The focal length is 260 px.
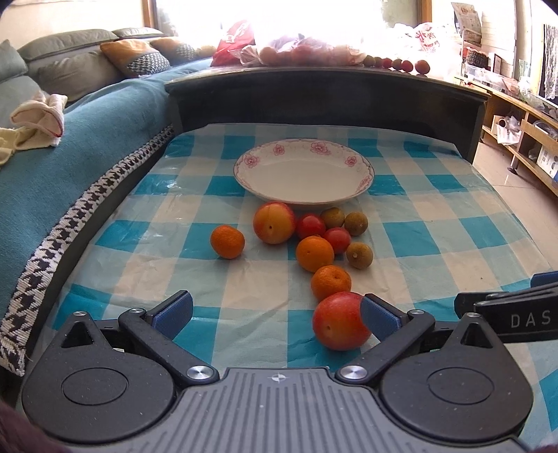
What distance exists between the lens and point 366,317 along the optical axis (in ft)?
0.427

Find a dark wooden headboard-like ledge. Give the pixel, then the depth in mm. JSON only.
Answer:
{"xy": [323, 94], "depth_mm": 409}

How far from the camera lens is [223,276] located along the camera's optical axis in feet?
0.797

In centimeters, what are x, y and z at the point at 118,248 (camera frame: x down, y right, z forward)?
(1.5, -18.4, 26.0)

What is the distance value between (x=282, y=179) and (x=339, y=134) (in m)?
0.170

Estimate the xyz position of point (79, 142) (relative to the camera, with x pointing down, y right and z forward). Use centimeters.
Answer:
(-11.5, -24.6, 23.8)

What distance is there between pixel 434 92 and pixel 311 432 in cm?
55.4

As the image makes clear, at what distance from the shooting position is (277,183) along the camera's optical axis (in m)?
0.353

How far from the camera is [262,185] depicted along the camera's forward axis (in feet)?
1.138

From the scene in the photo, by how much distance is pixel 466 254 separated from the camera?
23.9cm

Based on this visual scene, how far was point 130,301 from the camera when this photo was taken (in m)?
0.213

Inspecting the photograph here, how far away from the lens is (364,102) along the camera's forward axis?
41.5 cm

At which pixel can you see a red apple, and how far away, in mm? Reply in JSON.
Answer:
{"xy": [339, 320], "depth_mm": 164}

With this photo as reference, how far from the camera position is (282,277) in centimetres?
24.0

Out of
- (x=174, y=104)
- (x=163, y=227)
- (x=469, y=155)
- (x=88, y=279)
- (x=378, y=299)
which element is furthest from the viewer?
(x=469, y=155)

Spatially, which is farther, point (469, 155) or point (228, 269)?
point (469, 155)

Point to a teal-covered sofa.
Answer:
(52, 167)

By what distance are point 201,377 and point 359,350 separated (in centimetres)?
15.7

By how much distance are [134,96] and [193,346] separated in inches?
17.49

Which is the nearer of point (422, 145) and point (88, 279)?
point (88, 279)
